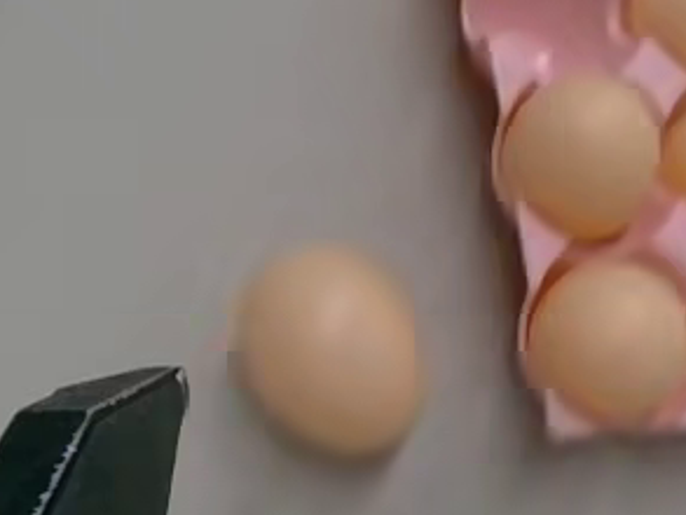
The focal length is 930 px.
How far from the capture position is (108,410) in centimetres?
7.8

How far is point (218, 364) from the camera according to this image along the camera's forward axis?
208 mm

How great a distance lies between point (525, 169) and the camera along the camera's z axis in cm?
22.0

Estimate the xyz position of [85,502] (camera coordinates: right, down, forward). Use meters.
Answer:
(-0.020, 0.019, 0.071)

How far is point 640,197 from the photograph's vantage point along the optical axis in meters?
0.221

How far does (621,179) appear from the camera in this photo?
0.709 ft

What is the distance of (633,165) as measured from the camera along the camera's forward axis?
21.7 cm

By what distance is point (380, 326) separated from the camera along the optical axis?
0.194 meters

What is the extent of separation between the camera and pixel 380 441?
0.635 feet

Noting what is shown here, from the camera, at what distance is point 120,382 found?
9.5 centimetres
